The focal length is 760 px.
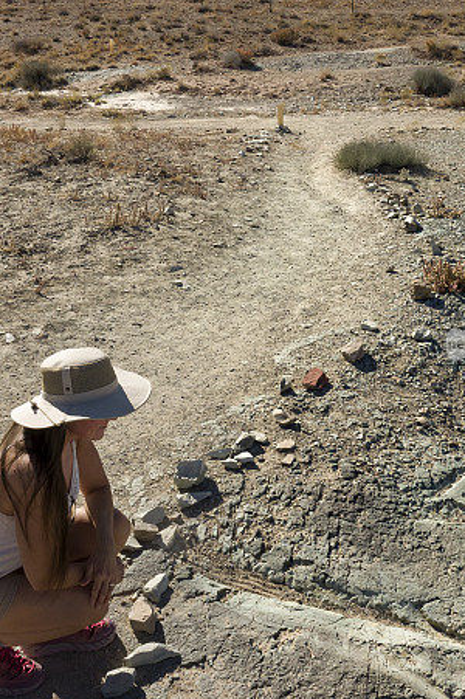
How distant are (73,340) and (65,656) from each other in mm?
3572

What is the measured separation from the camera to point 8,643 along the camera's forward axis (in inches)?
128

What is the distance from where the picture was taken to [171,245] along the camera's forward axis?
8.84 metres

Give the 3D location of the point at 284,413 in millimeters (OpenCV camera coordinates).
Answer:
(370, 448, 5350)

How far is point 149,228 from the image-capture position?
9291 millimetres

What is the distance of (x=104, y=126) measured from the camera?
15.5 m

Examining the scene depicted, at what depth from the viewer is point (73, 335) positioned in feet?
22.4

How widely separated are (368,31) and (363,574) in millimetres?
27107

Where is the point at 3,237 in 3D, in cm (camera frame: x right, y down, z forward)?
(-265, -130, 901)

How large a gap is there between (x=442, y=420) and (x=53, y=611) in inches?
127

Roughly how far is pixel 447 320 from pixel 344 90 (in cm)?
1338

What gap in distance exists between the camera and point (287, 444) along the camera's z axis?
504 centimetres

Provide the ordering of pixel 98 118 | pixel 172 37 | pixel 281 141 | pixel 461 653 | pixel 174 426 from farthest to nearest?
pixel 172 37 > pixel 98 118 > pixel 281 141 > pixel 174 426 > pixel 461 653

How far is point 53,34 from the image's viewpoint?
26.7 metres

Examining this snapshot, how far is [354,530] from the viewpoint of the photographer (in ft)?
14.2

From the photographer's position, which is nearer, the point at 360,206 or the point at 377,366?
the point at 377,366

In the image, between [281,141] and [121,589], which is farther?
[281,141]

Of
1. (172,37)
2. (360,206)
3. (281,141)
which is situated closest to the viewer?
(360,206)

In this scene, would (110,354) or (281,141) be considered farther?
(281,141)

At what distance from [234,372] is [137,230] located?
12.2ft

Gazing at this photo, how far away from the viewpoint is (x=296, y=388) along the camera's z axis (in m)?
5.73

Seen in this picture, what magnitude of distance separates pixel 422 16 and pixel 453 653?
31.2 meters

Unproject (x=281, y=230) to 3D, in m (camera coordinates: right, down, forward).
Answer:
(0.61, -1.48, 9.40)
